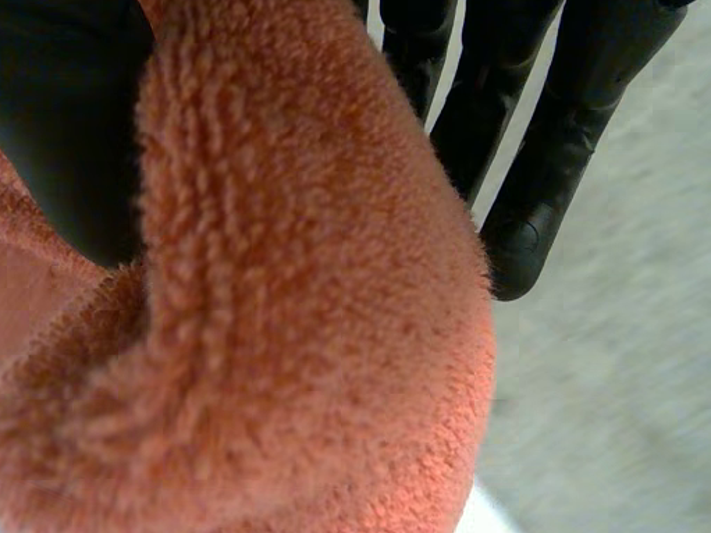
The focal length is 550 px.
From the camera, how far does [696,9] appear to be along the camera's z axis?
1.803ft

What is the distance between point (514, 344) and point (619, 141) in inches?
9.01

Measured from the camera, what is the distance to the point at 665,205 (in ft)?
1.75

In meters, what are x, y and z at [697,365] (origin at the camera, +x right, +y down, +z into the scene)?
(0.310, 0.090, 0.500)

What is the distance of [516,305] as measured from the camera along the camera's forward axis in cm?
57.4

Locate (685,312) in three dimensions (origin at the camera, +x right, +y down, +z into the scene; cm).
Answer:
(30.4, 4.2, 51.1)

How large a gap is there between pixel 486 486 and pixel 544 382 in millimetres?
122

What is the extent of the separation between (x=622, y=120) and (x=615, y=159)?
0.04 m

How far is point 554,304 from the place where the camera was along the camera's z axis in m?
0.56

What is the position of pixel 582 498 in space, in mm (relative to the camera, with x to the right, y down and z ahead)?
(216, 222, 521)

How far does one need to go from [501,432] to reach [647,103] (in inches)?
14.10

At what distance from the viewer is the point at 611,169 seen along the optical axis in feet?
1.83

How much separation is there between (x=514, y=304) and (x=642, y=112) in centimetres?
22.7

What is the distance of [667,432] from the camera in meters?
0.50

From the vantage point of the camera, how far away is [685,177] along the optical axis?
0.53 meters

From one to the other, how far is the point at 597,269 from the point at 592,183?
88 millimetres

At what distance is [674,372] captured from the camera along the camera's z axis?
0.51 m

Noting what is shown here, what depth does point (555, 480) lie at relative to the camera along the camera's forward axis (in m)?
0.53
